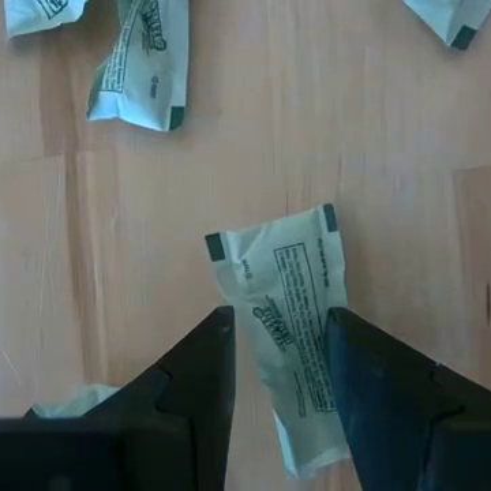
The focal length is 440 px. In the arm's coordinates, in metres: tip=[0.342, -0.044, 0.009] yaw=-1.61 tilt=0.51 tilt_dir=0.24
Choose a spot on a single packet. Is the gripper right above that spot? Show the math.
Single packet: pixel (288, 278)
Where the gripper would land: (284, 326)
Offset right in the picture ~ 0.002 m
Offset up in the picture ~ 0.011 m
Picture right, in the arm's axes = (cos(yaw), sin(yaw)) = (cos(-1.61), sin(-1.61)) = (-0.039, -0.999)
Picture up, in the arm's axes = (-sin(yaw), cos(yaw)) = (0.999, -0.039)
Move = offset right * picture right + offset up * picture up = 0.002 * (-0.039, -0.999) + 0.011 * (0.999, -0.039) = (0.011, -0.002) m
Target = tip + move = (0.342, -0.044) + (0.011, -0.002) = (0.353, -0.046) m
Length of the move = sqrt(0.011**2 + (-0.002)**2) = 0.011 m
Lined up (within 0.02 m)? 0.011 < 0.02, so yes
